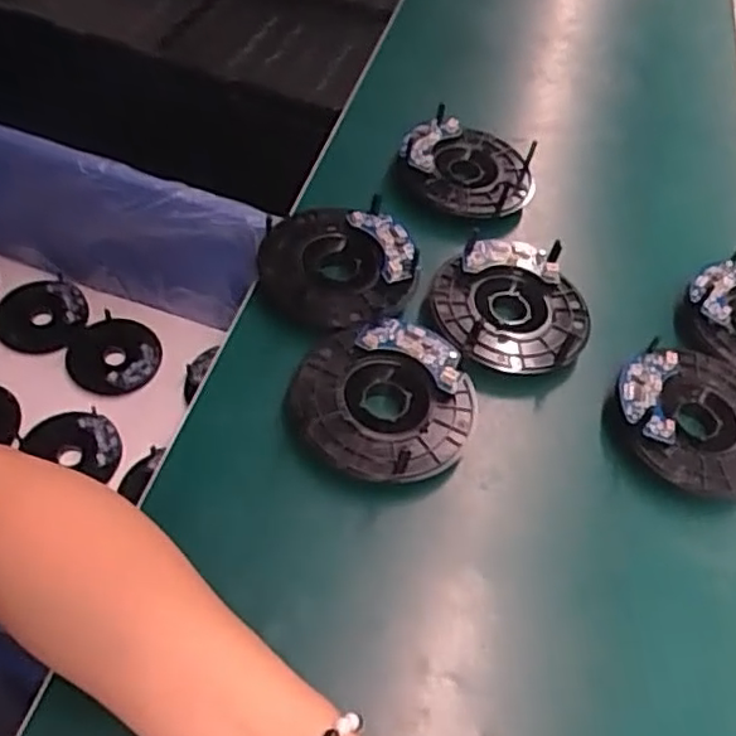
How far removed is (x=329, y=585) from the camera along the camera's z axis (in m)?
0.376

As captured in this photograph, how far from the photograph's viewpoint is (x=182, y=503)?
0.393 m

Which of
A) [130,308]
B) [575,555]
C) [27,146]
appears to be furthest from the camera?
[130,308]

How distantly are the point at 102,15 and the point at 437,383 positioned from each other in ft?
2.651

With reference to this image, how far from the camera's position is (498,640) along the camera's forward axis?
367mm

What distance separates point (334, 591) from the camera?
0.375 metres

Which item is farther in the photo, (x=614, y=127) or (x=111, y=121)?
(x=111, y=121)

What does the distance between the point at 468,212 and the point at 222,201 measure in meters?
0.319

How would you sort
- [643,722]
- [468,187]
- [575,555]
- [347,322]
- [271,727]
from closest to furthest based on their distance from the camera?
1. [271,727]
2. [643,722]
3. [575,555]
4. [347,322]
5. [468,187]

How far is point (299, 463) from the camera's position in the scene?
409mm

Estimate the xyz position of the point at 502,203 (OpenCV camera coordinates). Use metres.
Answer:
(0.099, -0.121, 0.542)

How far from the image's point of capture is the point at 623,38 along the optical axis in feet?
2.456

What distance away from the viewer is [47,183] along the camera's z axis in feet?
2.591

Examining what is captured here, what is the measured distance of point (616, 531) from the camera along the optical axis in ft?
1.366

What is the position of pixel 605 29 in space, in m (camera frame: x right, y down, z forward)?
(0.248, -0.353, 0.761)

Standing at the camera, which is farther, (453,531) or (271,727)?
(453,531)

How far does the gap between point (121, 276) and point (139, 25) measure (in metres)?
0.344

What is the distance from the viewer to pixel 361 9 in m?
0.985

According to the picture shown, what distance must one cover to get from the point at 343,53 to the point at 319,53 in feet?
0.178

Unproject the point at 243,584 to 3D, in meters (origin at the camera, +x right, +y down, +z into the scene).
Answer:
(-0.062, 0.107, 0.373)

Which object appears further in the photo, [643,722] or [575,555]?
[575,555]

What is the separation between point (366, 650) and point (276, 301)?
0.213 meters

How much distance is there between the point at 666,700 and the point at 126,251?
687 millimetres
